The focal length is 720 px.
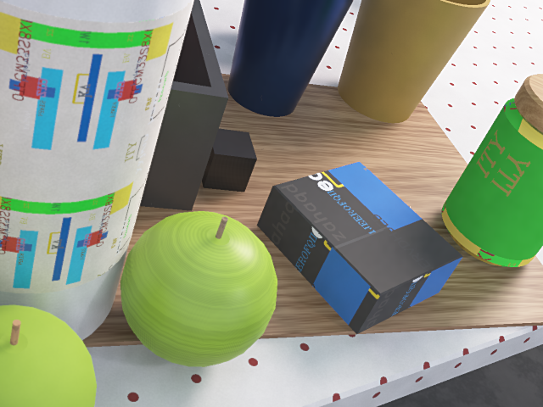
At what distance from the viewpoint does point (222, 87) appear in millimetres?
357

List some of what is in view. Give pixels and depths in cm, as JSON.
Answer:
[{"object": "cube", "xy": [230, 161], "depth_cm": 40.5}, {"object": "box", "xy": [357, 243], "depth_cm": 36.9}]

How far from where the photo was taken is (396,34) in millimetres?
490

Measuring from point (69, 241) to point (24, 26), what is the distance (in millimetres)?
86

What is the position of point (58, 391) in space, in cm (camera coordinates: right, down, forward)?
(-6.9, 6.1, 23.5)

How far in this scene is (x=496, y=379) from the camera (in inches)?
57.89

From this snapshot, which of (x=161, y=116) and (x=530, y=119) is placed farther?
(x=530, y=119)

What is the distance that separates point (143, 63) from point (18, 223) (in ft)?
0.236

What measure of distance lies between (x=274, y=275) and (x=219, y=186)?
4.76 inches

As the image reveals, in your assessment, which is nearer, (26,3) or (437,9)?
(26,3)

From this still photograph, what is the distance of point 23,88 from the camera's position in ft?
0.698

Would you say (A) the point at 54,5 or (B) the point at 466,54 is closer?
(A) the point at 54,5

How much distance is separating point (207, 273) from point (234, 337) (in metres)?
0.029

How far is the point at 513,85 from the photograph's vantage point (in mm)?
680

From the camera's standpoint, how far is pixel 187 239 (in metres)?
0.289

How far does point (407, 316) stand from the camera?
0.386 m

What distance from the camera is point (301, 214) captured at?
1.227 feet

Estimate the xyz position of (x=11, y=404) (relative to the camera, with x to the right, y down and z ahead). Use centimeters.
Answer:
(-8.1, 6.3, 22.6)
